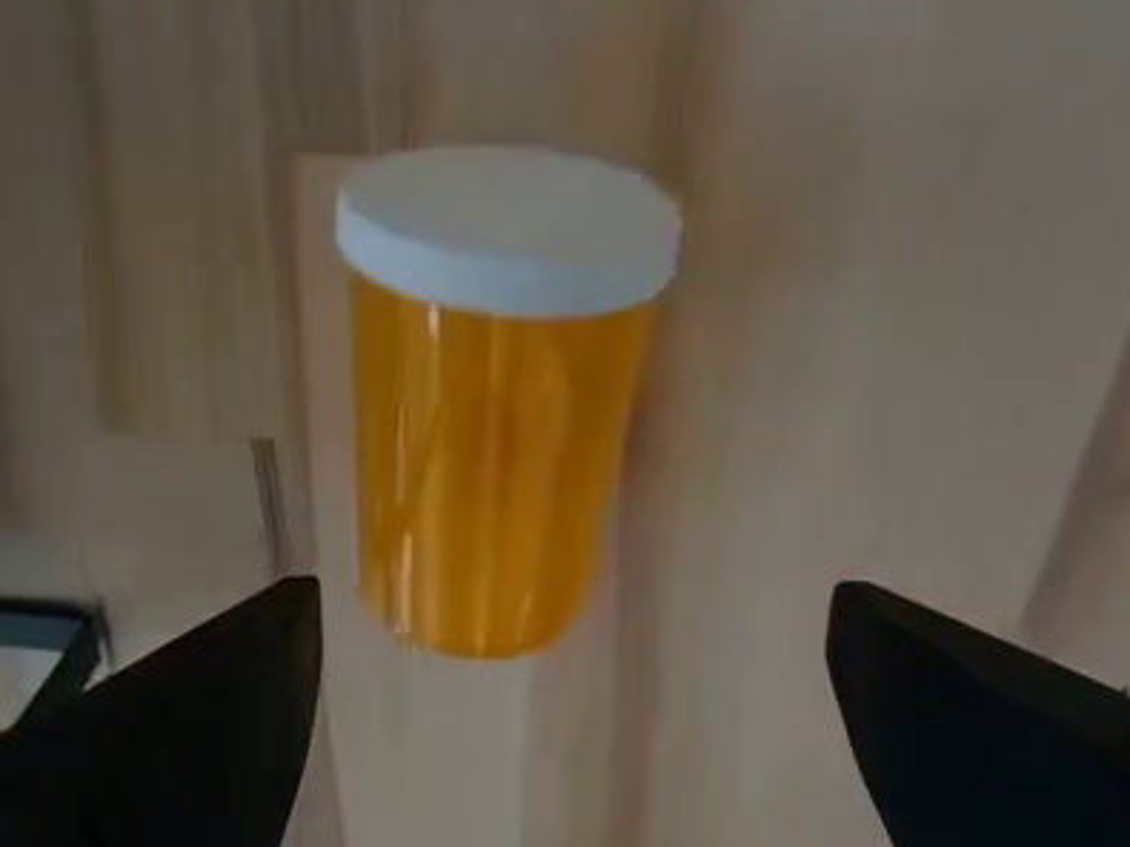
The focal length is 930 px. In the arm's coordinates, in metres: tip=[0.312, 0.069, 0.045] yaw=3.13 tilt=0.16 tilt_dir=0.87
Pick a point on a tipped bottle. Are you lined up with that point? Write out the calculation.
Tipped bottle: at (496, 404)
Where the gripper would land: (600, 523)
Gap right in the picture ≈ -0.013 m
Gap up in the picture ≈ 0.023 m
Picture right, in the arm's axes = (cos(yaw), sin(yaw)) = (cos(3.13), sin(3.13)) = (-1.000, 0.012)
Picture up, in the arm's axes = (-sin(yaw), cos(yaw)) = (-0.012, -1.000)
Move = gap right × picture right + gap up × picture up = -0.013 × (-1.000, 0.012) + 0.023 × (-0.012, -1.000) = (0.013, -0.023) m
Goal = tip + move = (0.312, 0.069) + (0.013, -0.023) = (0.325, 0.046) m
Distance to move = √(0.013² + (-0.023)²) = 0.026 m
Lined up (within 0.02 m)? 0.026 ≥ 0.02, so no
